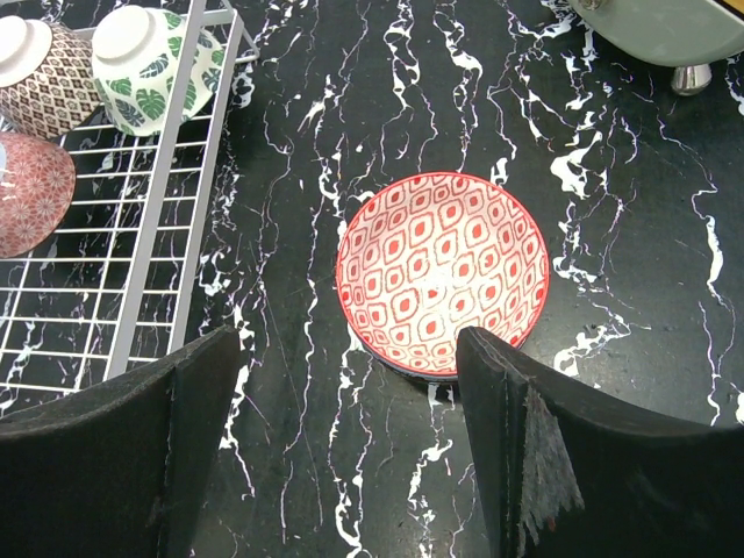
Input: Hit the brown-patterned bowl located at (48, 87) from its left side, as seen in the image: would it move toward the picture's middle? Return JSON.
Output: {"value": "yes"}
Input: If this photo were rotated 180 degrees, would the brown-patterned bowl located at (48, 87) end up right of centre? Return JSON.
Output: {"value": "yes"}
